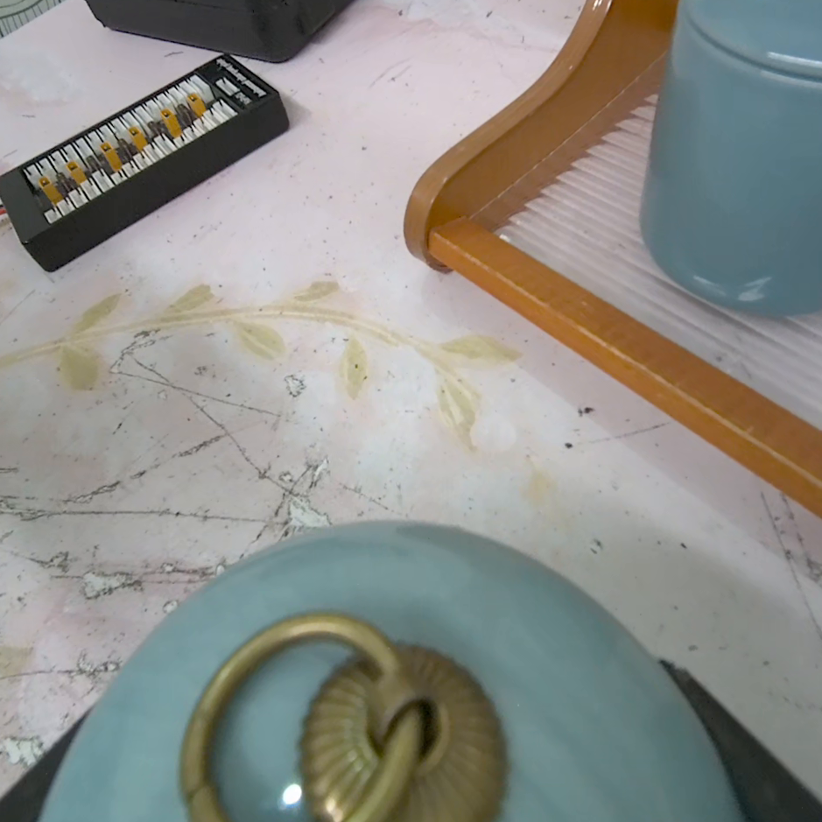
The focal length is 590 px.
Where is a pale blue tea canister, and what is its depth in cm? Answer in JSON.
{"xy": [389, 728], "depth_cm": 5.8}
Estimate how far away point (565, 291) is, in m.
0.194
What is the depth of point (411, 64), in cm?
33.4
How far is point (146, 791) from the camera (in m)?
0.061
